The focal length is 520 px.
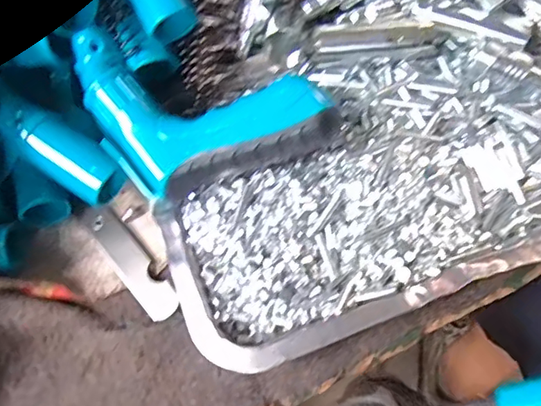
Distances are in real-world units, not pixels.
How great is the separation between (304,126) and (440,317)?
0.134m

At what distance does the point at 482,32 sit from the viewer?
315 millimetres

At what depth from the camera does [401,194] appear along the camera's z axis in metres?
0.289

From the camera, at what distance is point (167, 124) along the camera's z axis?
0.941ft

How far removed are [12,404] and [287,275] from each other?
0.170 m

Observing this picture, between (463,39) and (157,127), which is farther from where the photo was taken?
(463,39)

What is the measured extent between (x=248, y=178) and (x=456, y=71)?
0.480 feet

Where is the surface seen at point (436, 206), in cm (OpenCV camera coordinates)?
(9.2, 0.2, 28.7)

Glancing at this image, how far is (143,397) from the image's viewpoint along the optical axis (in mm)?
285

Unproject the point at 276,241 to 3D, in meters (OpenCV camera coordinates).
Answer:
(0.003, 0.022, 0.289)

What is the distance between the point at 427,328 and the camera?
293 mm

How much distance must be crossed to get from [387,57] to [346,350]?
176 mm

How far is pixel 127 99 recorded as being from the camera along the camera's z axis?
286 mm

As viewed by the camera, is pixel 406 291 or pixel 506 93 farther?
pixel 506 93

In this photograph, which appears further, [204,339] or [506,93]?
[506,93]

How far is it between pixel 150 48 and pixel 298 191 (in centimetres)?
12.1

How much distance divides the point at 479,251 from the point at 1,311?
272 millimetres

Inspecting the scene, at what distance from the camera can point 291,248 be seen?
11.22 inches

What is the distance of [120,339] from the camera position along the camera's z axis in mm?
296

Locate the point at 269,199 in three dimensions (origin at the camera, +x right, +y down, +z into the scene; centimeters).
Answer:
(-0.1, -0.2, 29.6)

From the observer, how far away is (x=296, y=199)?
0.295 m
